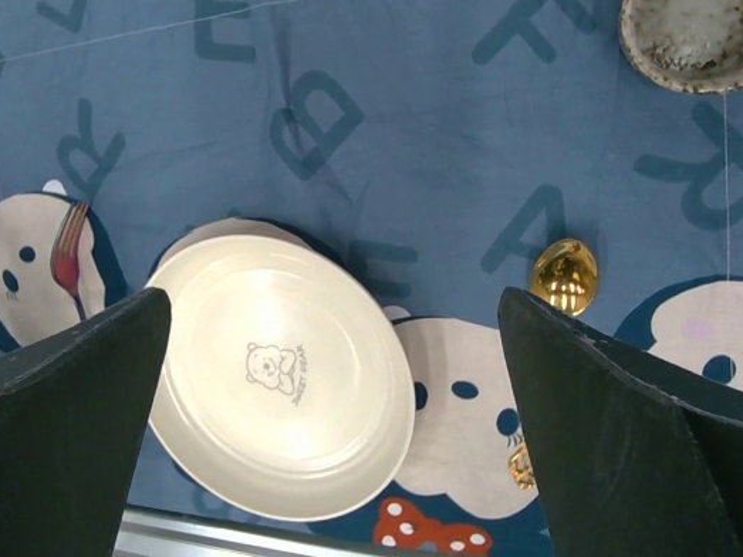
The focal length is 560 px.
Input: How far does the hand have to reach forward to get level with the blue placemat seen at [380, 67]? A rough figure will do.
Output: approx. 7 in
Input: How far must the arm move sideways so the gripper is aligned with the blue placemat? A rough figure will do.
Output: right 1 in
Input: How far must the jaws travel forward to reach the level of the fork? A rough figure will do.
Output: approx. 7 in
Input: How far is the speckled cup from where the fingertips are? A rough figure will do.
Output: approx. 9 in
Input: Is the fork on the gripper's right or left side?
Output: left
